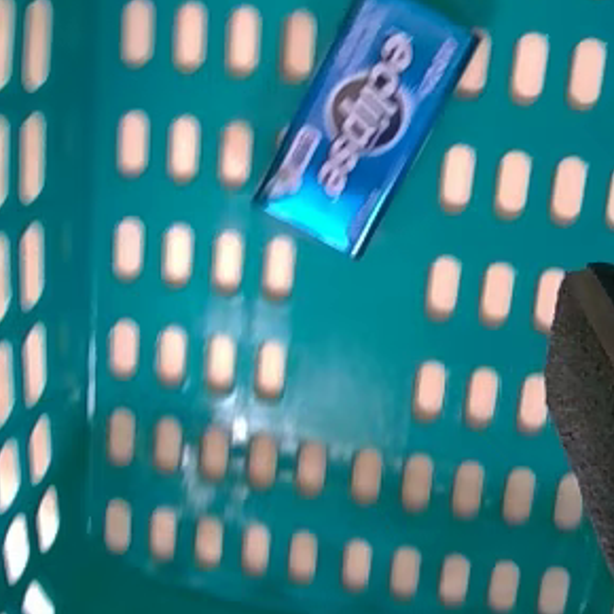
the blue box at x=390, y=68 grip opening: 4 centimeters
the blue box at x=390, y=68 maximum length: 8 centimeters
